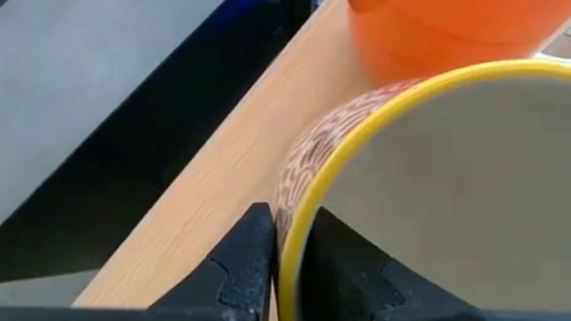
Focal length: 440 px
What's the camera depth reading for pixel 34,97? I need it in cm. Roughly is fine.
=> Approximately 118cm.
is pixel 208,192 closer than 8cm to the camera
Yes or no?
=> No.
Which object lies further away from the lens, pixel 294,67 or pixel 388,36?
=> Pixel 294,67.
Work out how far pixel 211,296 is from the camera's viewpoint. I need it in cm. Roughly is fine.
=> Approximately 6cm.
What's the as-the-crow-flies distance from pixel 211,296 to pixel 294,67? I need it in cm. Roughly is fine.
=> Approximately 17cm.
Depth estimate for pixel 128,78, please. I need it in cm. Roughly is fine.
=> Approximately 120cm.
